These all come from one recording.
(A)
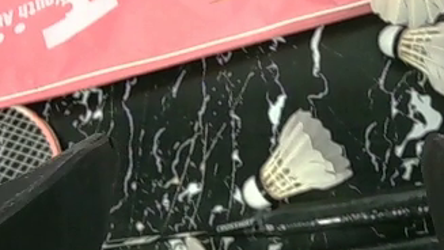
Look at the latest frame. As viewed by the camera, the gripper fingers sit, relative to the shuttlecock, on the left.
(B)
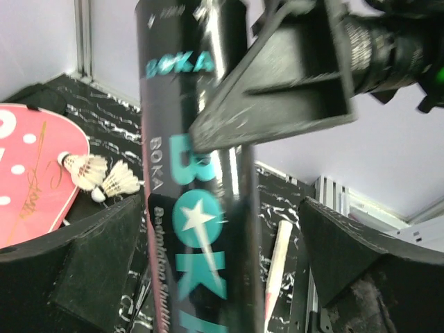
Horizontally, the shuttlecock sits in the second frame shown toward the left.
